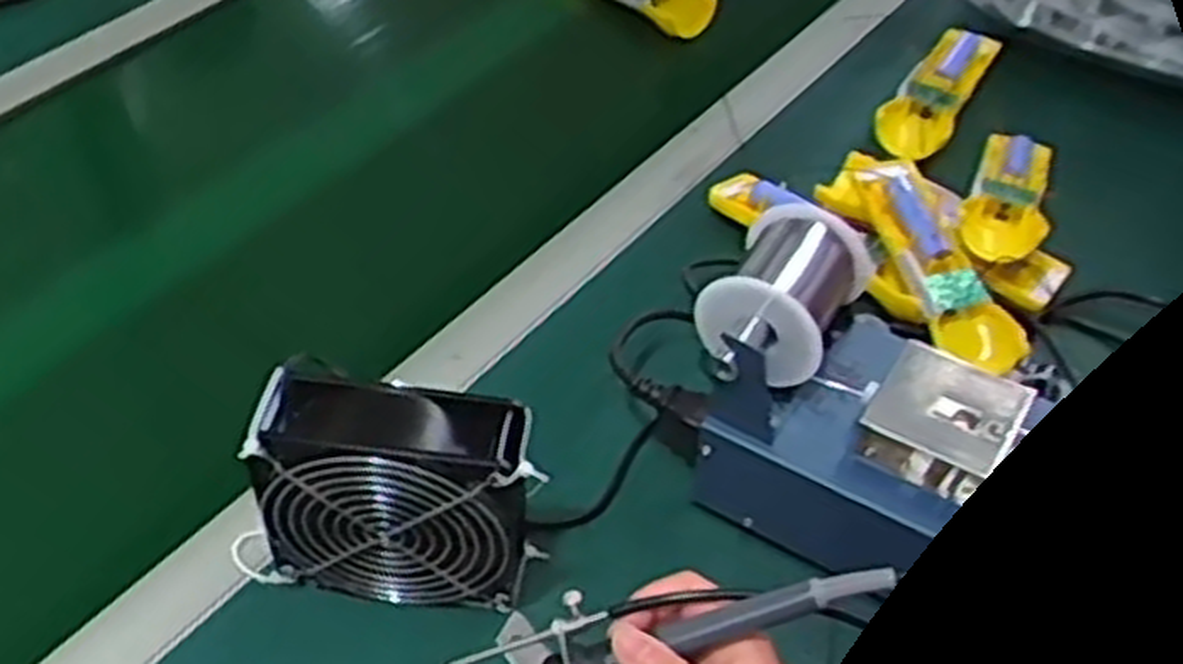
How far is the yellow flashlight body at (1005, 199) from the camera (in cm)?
71.5
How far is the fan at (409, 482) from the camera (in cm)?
55.5
